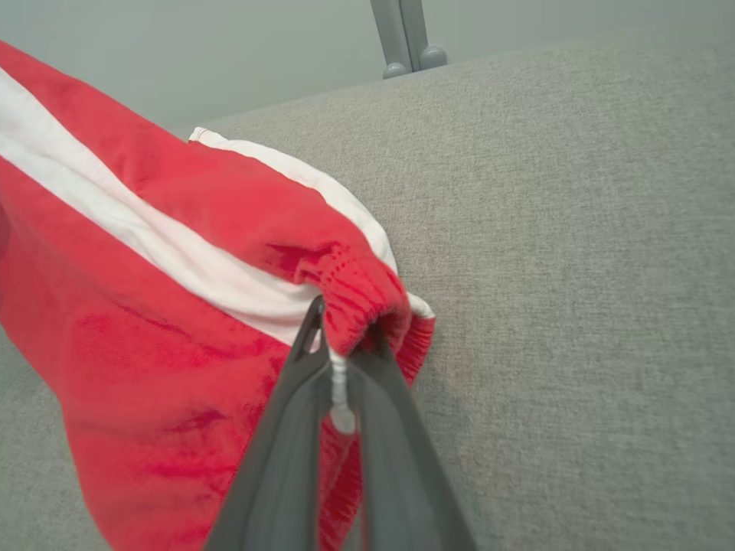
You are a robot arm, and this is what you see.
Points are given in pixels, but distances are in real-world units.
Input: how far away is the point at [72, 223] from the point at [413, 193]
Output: 15.8 centimeters
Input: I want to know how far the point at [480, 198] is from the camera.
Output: 18.9 centimeters
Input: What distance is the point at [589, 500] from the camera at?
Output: 11.4 centimeters
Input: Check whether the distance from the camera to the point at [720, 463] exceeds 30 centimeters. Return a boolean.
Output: false
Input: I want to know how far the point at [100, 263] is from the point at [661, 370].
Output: 19.8 centimeters
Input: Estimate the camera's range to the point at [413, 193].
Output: 20.3 centimeters
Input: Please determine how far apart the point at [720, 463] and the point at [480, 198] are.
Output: 12.7 centimeters
